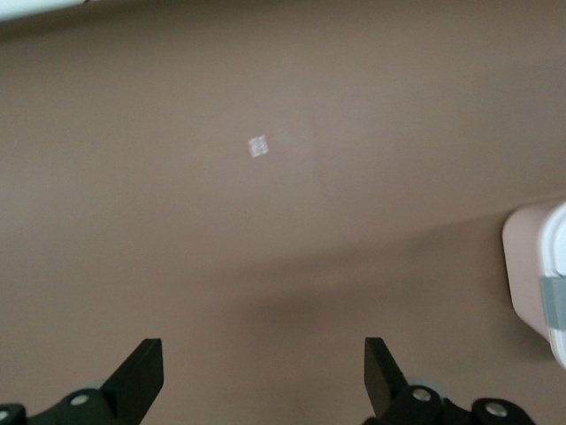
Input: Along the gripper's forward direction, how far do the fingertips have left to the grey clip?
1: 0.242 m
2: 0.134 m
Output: 1
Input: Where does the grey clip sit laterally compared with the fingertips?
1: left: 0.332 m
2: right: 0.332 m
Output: 2
